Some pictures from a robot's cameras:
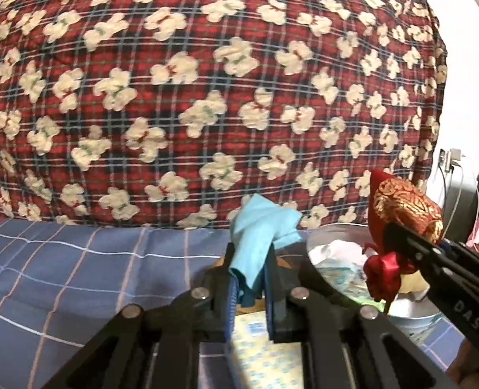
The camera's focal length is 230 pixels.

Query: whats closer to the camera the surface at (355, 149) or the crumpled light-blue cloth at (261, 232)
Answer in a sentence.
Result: The crumpled light-blue cloth at (261, 232) is closer.
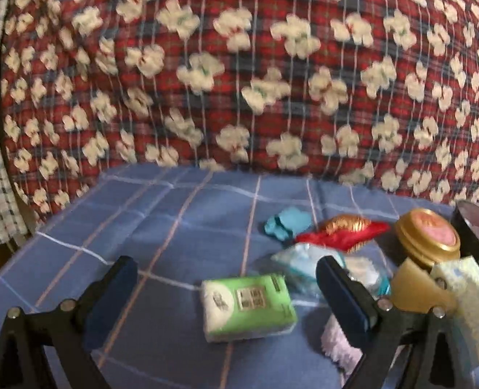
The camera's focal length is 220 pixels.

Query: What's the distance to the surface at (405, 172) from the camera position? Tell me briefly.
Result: 38.4 centimeters, roughly.
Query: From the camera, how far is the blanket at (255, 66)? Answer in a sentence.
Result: It's roughly 30.8 centimeters from the lens.
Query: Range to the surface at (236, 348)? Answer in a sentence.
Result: The camera is 14.0 centimeters from the surface at (236, 348).
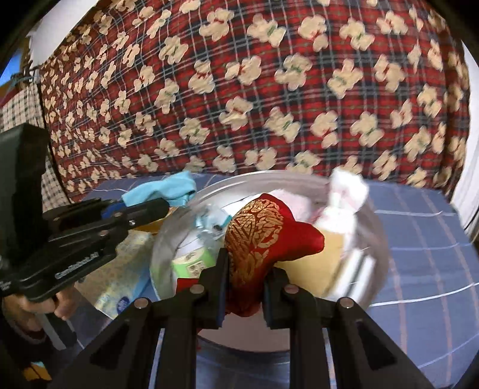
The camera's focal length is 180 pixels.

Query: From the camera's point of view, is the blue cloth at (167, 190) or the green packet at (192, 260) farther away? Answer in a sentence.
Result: The farther one is the green packet.
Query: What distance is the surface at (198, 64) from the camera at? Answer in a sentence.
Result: The camera is 28.8 centimeters from the surface at (198, 64).
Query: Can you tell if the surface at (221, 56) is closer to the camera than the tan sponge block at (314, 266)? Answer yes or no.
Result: No.
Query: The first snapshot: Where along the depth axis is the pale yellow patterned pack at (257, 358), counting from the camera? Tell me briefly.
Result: Roughly 13.9 centimeters from the viewpoint.
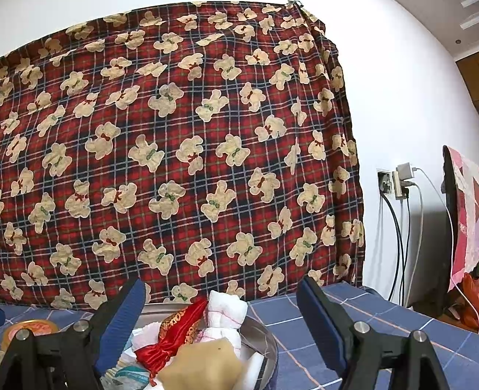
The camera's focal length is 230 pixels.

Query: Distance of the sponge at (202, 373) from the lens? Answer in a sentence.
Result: It's roughly 14.5 centimeters from the lens.
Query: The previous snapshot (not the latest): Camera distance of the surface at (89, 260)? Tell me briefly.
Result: About 7.8 centimeters from the camera.
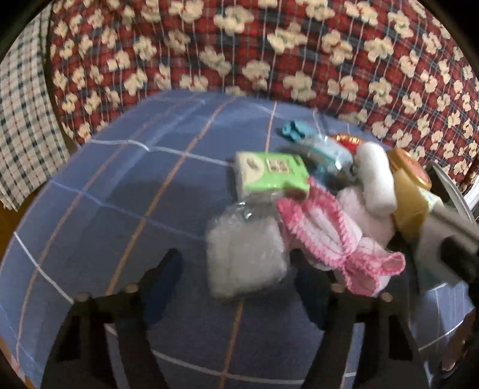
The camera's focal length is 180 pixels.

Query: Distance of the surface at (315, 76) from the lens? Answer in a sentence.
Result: I'd estimate 28.6 centimeters.
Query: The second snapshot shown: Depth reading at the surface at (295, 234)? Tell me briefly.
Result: Approximately 24.8 centimeters.
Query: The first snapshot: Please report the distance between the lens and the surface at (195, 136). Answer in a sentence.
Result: Its depth is about 36.7 centimeters.
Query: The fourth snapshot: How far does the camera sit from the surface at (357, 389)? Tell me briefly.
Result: 3.8 centimeters or so.
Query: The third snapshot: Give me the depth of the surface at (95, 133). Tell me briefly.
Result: Somewhere near 45.6 centimeters.
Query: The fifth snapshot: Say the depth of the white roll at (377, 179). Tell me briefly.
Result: Roughly 13.0 centimeters.
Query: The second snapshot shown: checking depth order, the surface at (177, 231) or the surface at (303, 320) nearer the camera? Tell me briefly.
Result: Closer: the surface at (303, 320)
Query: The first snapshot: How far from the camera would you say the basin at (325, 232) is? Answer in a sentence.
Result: The camera is 38.7 centimeters from the basin at (325, 232).
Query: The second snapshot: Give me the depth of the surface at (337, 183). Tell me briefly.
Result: 41.0 centimeters.
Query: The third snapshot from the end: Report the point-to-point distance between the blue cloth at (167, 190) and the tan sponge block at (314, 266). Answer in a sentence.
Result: I get 14.0 centimeters.
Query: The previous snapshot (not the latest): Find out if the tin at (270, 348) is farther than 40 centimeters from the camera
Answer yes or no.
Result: No.
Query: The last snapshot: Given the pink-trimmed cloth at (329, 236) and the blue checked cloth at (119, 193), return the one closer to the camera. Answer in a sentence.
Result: The pink-trimmed cloth is closer to the camera.
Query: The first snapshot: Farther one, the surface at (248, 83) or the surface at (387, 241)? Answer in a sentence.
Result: That's the surface at (248, 83).
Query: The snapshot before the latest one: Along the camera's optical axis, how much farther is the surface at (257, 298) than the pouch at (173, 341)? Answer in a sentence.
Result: Depth difference is 26.9 centimeters.
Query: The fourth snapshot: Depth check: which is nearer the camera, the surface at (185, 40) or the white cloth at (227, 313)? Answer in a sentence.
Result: The white cloth at (227, 313) is nearer the lens.
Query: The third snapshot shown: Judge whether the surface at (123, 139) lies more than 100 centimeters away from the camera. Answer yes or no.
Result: No.
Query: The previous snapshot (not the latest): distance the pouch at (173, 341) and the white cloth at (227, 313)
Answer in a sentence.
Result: I get 7.7 centimeters.
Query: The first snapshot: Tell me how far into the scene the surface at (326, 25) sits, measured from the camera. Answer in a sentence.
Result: That's 34.0 centimeters.
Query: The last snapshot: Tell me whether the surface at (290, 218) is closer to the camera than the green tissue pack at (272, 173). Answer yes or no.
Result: Yes.
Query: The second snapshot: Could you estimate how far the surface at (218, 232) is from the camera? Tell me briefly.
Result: 26.4 centimeters from the camera.
